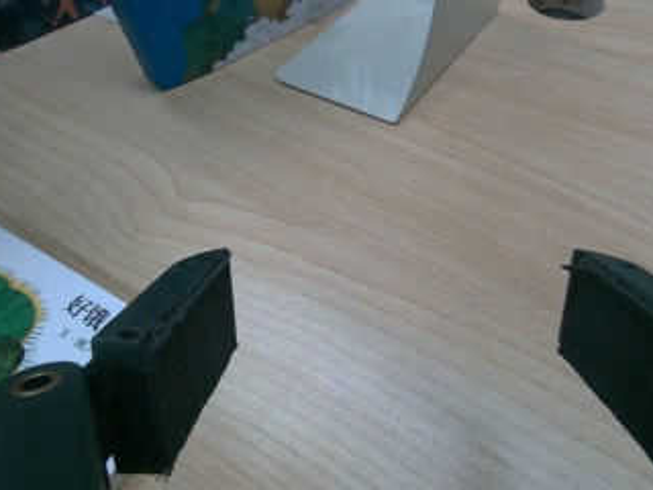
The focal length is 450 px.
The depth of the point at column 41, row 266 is 18.0 cm.
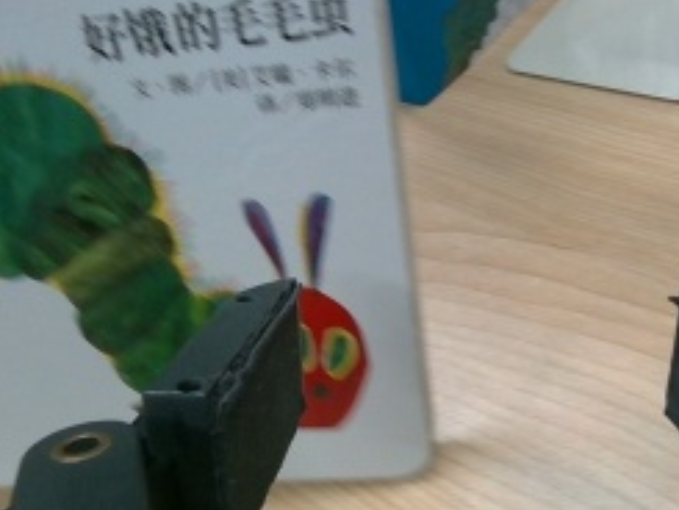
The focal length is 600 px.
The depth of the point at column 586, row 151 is 21.7 cm.
